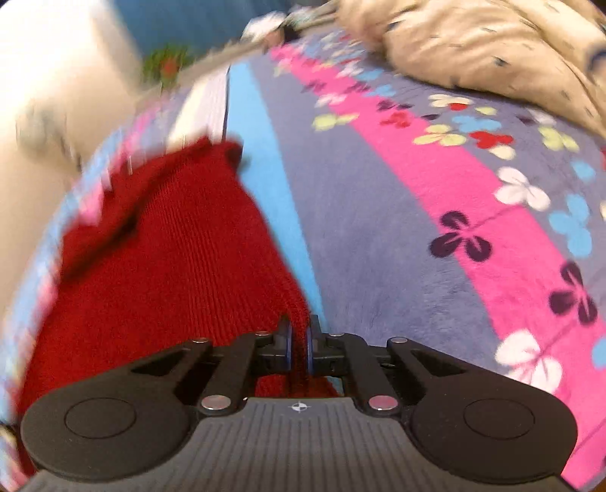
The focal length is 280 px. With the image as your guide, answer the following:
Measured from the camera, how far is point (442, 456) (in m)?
0.04

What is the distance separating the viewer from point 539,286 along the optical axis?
6.94 inches

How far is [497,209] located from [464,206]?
37 mm

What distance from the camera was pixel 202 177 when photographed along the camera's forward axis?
371 millimetres

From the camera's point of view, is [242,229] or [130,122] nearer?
[242,229]

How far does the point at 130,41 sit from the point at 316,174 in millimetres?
2679

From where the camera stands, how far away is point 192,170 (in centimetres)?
38.6

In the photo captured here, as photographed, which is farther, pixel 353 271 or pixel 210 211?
pixel 210 211

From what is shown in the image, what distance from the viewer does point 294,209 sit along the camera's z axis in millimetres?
331

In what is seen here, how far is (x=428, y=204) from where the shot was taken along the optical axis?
27.2 centimetres

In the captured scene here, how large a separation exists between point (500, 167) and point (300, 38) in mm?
1848

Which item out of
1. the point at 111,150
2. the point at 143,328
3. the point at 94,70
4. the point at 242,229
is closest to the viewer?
the point at 143,328

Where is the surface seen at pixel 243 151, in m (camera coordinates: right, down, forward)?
(-0.102, -0.185, 0.487)

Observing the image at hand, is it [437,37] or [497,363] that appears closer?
[497,363]

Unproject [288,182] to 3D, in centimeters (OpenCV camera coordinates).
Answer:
(-1.5, -9.5, 37.1)

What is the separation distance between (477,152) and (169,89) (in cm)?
204.5

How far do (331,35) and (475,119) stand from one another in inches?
45.31

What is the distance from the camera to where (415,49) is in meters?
0.41

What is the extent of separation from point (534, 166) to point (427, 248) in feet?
0.68

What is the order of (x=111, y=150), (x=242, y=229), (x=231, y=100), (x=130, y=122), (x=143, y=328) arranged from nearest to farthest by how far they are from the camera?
(x=143, y=328), (x=242, y=229), (x=231, y=100), (x=111, y=150), (x=130, y=122)

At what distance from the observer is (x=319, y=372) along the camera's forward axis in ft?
0.30

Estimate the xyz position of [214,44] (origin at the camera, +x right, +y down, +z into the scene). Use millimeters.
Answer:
(-747, -1835, 1907)

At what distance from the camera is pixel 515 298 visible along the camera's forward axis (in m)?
0.18
